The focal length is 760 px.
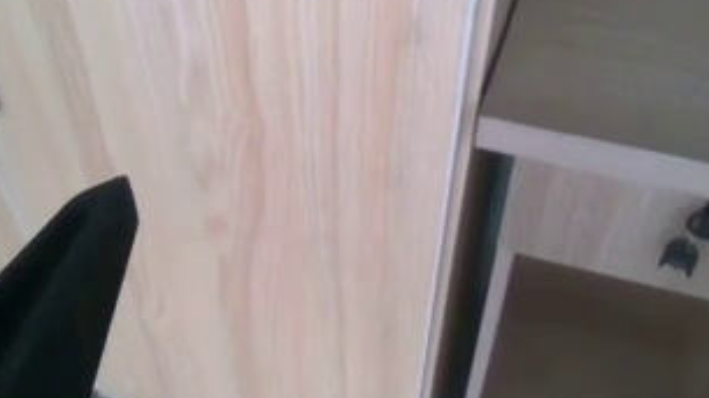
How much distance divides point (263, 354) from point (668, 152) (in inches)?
18.58

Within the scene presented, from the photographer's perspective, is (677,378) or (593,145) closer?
(593,145)

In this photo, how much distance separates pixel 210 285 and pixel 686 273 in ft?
1.40

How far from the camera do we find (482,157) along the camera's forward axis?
0.57 metres

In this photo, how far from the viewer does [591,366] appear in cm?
101.0

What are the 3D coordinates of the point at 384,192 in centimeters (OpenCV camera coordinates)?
(2.4, -0.4, 58.0)

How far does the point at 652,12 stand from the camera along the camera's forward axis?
0.59 meters

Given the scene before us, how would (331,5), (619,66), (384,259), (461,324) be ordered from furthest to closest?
(461,324) → (384,259) → (619,66) → (331,5)

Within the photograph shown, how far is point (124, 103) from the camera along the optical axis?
0.60 m

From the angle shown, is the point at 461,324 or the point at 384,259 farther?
the point at 461,324

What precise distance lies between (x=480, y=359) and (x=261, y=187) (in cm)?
28.9

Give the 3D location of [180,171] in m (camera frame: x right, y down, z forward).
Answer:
(-0.144, -0.022, 0.632)

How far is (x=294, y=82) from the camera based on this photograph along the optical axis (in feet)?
1.74

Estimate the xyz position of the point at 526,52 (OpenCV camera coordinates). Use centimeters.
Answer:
(12.6, -10.6, 55.6)

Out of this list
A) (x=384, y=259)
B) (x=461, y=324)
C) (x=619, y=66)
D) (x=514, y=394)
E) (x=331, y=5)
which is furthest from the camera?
(x=514, y=394)

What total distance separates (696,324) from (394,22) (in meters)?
0.71

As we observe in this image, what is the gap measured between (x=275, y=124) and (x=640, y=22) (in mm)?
290

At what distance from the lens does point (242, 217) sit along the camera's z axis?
0.65m

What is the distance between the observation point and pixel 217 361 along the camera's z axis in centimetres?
83.8

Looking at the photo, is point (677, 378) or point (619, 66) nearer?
point (619, 66)

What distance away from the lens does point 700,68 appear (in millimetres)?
547

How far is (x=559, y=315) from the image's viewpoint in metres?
1.06

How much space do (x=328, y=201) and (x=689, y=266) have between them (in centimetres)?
27.3
